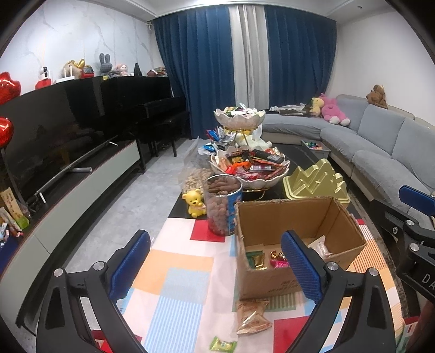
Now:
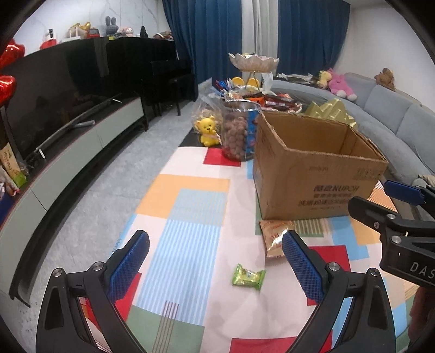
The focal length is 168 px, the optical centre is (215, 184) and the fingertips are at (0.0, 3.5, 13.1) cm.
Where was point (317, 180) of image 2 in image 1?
[283, 279]
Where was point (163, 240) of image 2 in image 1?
[156, 315]
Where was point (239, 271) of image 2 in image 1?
[216, 341]
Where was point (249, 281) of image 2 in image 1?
[223, 349]
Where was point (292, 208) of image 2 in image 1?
[264, 293]
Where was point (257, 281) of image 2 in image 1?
[229, 349]
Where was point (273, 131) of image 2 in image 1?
[242, 242]
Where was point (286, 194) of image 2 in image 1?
[255, 289]
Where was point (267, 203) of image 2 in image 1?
[240, 291]
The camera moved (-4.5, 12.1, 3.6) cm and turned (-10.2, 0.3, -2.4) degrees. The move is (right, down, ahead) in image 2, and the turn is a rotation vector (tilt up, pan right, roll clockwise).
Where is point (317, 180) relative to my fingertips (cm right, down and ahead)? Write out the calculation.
Same point in image 1: (283, 279)
Lens distortion: too large to triangulate
Estimated depth ≈ 20.9 cm
Right of the camera ≈ 14.7 cm
Down from the camera ≈ -0.6 cm
Offset = (right, down, depth) - fingertips = (14.7, -0.6, 20.9) - (0.0, 3.5, 13.1) = (14.7, -4.1, 7.8) cm
Between the fingers? no
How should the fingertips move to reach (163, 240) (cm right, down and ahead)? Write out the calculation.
Same point in image 1: (156, 315)
Lens distortion: too large to triangulate
Estimated depth ≈ 26.4 cm
Right of the camera ≈ -8.8 cm
Down from the camera ≈ 9.6 cm
Offset = (right, down, depth) - fingertips = (-8.8, 9.6, 26.4) - (0.0, 3.5, 13.1) = (-8.8, 6.1, 13.3) cm
Between the fingers? no
